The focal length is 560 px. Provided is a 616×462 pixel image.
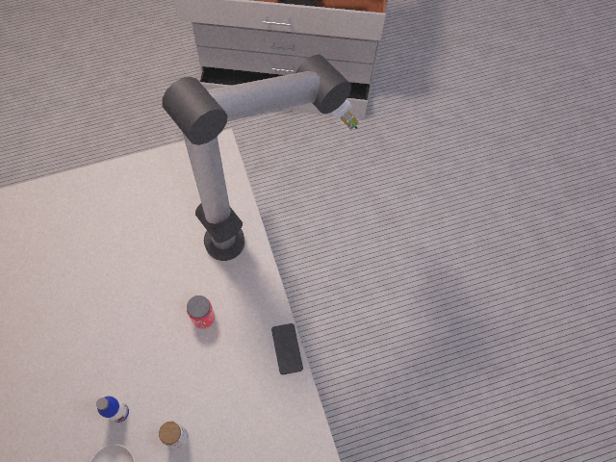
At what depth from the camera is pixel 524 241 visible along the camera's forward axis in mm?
2634

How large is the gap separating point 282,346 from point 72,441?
663 millimetres

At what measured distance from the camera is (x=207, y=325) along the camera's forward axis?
170.6cm

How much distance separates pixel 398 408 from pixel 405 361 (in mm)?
196

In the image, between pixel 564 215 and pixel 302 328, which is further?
pixel 564 215

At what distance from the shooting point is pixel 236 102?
1242 millimetres

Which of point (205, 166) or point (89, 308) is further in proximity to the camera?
point (89, 308)

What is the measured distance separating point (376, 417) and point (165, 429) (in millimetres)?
1061

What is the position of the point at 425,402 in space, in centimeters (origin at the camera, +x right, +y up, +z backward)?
(47.6, -69.8, -230.4)

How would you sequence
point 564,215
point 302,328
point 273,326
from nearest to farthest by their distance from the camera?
point 273,326 → point 302,328 → point 564,215

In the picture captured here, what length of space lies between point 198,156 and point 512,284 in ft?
5.70

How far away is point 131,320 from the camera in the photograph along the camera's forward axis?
1729 millimetres

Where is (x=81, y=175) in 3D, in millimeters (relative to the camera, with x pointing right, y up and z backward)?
(-808, 197, -1948)

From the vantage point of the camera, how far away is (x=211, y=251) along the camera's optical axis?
180.0 centimetres

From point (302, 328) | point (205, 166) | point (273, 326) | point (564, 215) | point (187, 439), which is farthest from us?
point (564, 215)

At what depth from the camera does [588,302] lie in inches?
98.99

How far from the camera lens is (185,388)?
1.65 m

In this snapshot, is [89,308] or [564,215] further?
[564,215]

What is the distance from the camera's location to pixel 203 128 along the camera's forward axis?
3.932 ft

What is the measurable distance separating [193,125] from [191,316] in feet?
2.21

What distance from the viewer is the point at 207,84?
2798 mm

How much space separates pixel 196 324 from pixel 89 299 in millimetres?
370

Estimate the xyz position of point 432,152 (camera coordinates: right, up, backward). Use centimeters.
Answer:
(61.8, 39.1, -283.0)
